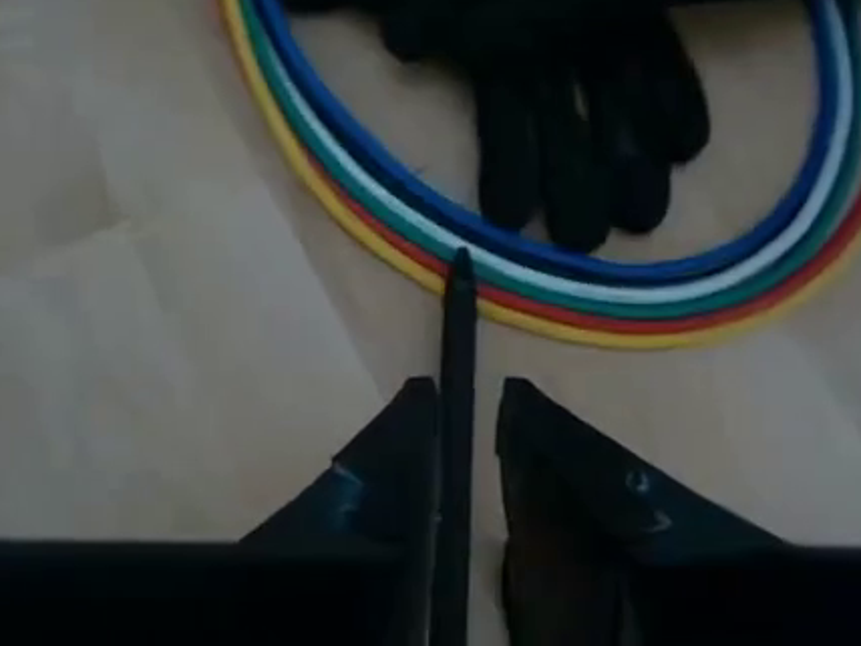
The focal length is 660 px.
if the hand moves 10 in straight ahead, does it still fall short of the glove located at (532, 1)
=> No
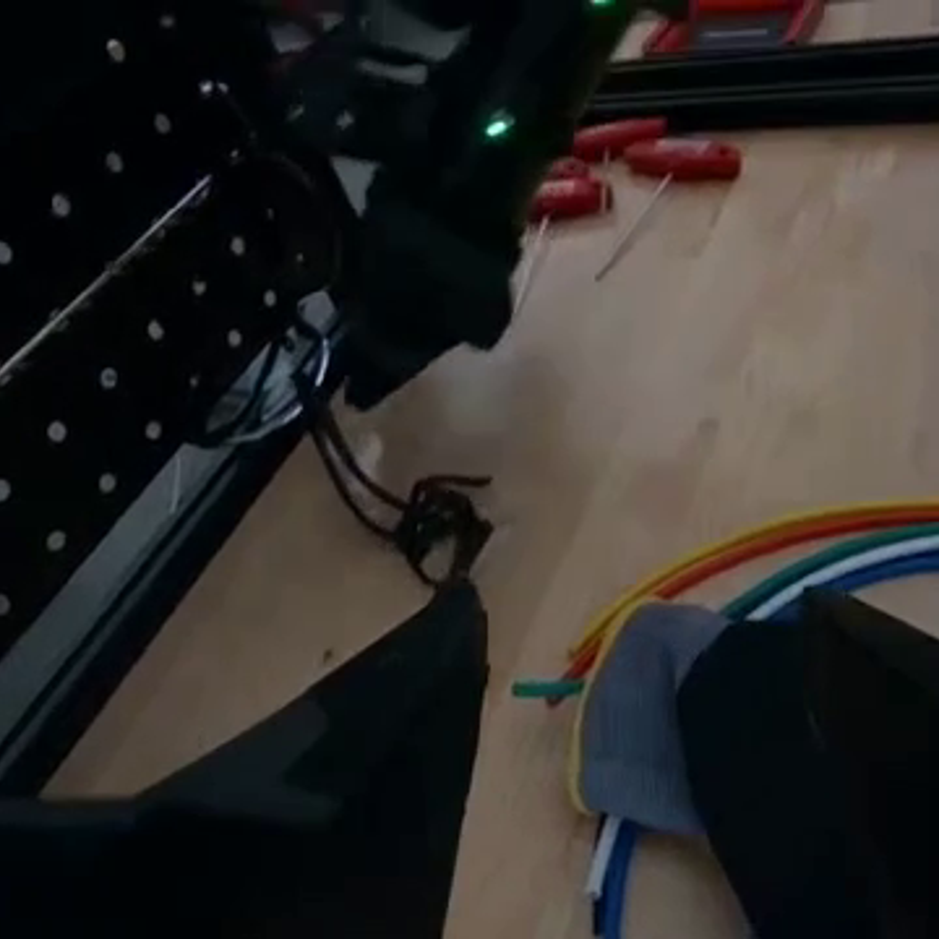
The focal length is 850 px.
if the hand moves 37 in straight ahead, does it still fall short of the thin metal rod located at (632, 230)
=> No
